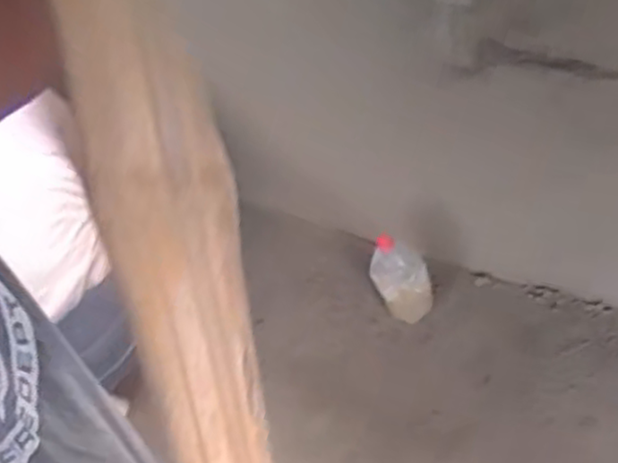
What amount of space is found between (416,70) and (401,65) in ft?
0.09

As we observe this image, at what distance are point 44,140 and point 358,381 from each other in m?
0.71

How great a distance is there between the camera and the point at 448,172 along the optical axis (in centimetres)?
145.9

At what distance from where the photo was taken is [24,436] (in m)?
0.27

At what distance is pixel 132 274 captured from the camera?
0.786ft

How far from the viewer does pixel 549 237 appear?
1.45m

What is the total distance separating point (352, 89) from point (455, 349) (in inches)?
22.76

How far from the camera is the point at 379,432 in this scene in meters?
1.38

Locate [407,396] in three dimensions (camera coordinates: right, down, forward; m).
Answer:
(0.206, 0.344, 1.437)

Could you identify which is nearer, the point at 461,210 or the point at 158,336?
the point at 158,336

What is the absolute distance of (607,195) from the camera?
1.30 metres

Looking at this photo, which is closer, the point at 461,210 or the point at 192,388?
the point at 192,388

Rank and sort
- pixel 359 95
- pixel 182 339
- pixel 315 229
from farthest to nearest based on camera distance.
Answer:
1. pixel 315 229
2. pixel 359 95
3. pixel 182 339

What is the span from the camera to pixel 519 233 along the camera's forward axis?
1.48 m

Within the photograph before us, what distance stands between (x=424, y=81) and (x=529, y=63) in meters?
0.23

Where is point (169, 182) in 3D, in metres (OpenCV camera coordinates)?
(-0.041, -0.014, 0.235)

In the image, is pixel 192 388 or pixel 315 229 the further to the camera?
pixel 315 229

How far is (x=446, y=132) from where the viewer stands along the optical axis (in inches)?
54.27

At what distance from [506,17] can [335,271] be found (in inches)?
29.55

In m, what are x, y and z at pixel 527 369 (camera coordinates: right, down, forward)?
(0.462, 0.289, 1.421)

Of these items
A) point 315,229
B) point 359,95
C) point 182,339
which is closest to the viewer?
point 182,339

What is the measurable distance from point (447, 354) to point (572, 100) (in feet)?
2.01

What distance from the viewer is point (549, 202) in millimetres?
1391
